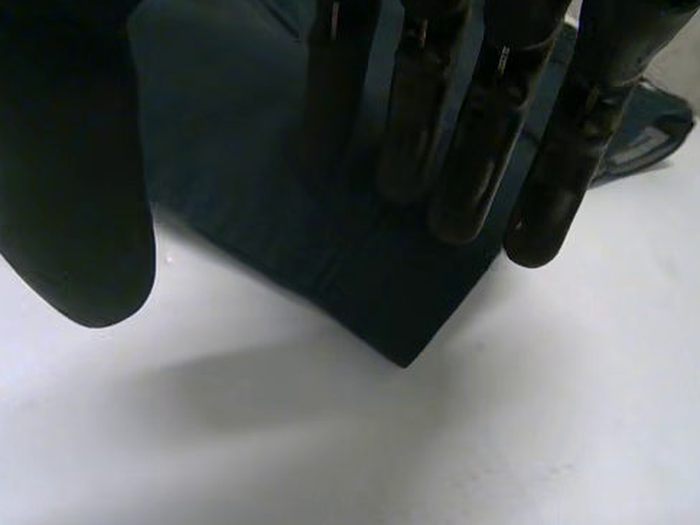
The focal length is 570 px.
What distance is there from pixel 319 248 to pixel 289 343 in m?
0.04

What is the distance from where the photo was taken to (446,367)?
19.5cm

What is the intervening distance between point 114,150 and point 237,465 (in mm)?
95

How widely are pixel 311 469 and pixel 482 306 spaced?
0.353ft

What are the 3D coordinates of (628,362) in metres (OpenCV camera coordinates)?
(0.119, 0.043, 0.241)

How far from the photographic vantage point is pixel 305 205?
0.19 m

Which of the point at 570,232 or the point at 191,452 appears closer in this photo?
the point at 191,452

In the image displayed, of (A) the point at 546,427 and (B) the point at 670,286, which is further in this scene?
(B) the point at 670,286

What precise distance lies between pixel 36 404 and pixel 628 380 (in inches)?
8.44

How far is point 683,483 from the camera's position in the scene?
0.665ft

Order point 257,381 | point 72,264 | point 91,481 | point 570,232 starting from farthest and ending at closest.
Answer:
point 570,232
point 257,381
point 91,481
point 72,264

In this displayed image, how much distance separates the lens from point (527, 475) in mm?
176

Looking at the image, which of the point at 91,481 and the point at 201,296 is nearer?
the point at 91,481

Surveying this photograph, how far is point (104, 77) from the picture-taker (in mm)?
65

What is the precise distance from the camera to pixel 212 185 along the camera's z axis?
0.640ft

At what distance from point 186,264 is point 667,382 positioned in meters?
0.20

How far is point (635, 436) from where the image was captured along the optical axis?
0.21m

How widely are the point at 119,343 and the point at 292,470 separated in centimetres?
5.8

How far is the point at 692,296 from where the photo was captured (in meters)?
0.31

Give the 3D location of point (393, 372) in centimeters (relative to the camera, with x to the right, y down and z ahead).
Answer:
(1.4, 3.6, 18.3)

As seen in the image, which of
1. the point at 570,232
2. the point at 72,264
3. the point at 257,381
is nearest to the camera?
the point at 72,264

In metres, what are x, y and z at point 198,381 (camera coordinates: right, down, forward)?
(-0.041, 0.032, 0.153)

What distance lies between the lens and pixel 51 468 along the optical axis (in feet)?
0.40
